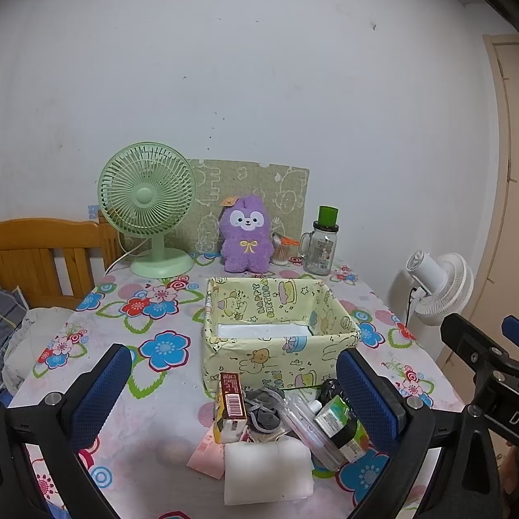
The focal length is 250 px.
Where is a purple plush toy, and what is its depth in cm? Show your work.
Pixel: (247, 248)
Edges: (224, 237), (270, 233)
Apparent span = √((270 − 224)² + (237 − 233)²) = 46 px
Physical span ≈ 12.5 cm
Depth = focal length × physical span / apparent span = 250 × 12.5 / 46 = 67.9 cm
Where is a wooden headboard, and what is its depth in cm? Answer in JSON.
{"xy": [19, 246], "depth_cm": 67.6}
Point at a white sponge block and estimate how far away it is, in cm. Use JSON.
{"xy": [267, 472], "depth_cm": 18.5}
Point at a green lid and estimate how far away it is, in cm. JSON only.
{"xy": [326, 213], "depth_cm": 60.4}
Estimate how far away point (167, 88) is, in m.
0.549
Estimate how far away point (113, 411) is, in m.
0.257
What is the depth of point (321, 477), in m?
0.192
